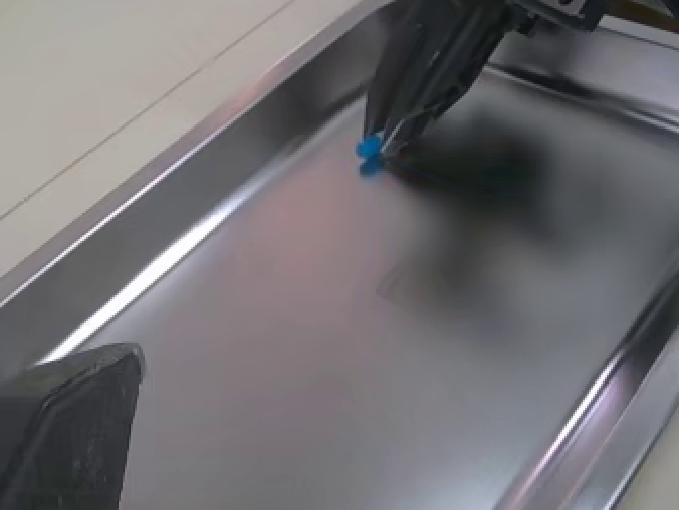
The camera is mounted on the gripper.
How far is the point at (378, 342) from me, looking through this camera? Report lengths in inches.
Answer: Maybe 10.5 in.
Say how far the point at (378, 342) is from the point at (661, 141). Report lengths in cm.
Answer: Around 14.8 cm.
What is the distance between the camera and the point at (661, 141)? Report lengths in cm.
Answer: Its depth is about 32.0 cm.
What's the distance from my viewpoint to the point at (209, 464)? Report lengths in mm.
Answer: I'd say 243 mm.
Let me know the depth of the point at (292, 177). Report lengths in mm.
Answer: Estimated at 335 mm.
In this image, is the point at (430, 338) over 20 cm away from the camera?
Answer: yes
